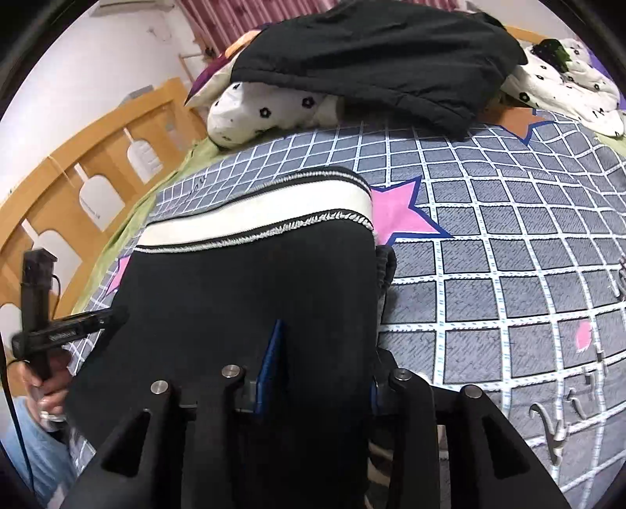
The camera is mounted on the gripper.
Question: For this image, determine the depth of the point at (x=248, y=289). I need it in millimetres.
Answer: 141 mm

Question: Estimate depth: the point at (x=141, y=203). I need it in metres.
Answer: 0.633 m

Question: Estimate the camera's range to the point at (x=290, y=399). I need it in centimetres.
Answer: 9.5 cm

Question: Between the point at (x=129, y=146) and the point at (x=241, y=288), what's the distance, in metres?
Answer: 0.891 m

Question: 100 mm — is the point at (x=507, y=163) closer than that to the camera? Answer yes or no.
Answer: No

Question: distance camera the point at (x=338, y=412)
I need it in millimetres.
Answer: 84 mm

